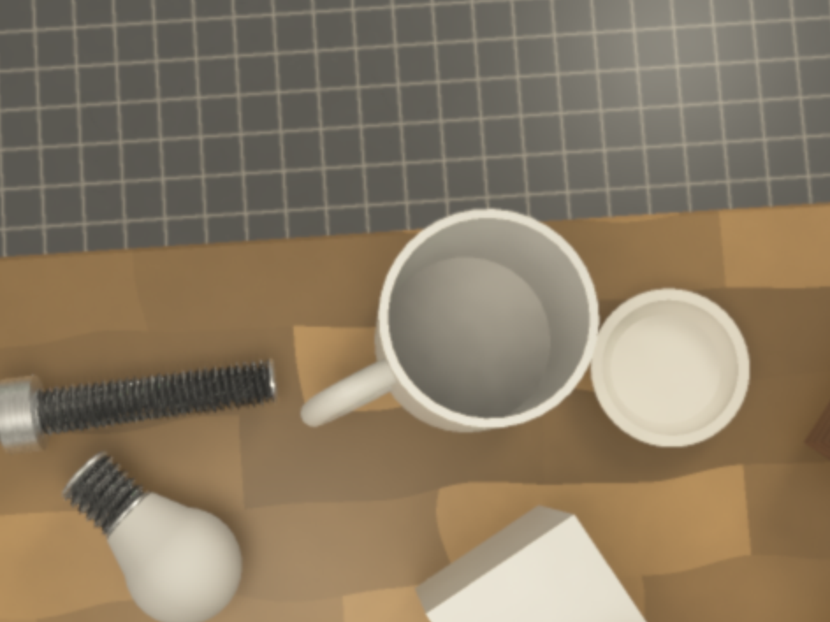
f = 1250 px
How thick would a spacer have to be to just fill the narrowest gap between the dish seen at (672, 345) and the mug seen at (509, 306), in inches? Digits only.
0.5
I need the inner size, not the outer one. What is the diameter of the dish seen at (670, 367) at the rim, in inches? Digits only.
2.2
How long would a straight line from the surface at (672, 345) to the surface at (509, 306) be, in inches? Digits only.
2.8
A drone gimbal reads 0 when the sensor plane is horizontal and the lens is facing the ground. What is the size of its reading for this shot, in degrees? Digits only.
7
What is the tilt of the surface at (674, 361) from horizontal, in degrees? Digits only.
0
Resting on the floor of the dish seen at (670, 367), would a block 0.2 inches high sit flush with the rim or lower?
yes
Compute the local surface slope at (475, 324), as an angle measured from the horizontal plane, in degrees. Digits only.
0
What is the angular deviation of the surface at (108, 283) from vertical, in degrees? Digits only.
90
